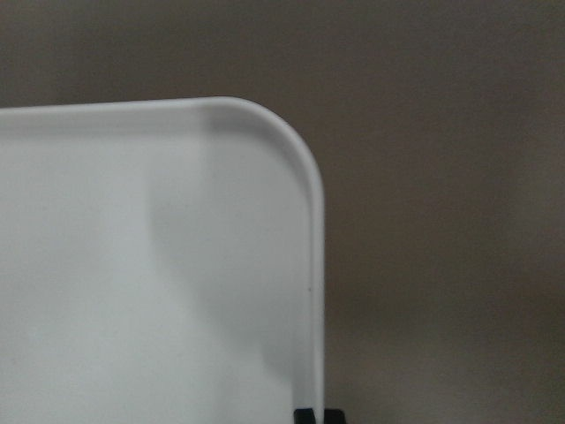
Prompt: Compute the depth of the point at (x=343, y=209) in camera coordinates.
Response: roughly 257 millimetres

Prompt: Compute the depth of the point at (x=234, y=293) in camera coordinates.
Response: roughly 170 millimetres

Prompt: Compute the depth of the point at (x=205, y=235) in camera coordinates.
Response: roughly 173 millimetres

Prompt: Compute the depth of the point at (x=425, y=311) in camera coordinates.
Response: roughly 253 millimetres

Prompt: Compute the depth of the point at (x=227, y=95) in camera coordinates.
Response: roughly 268 millimetres

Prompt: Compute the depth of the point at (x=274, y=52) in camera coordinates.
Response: roughly 252 millimetres

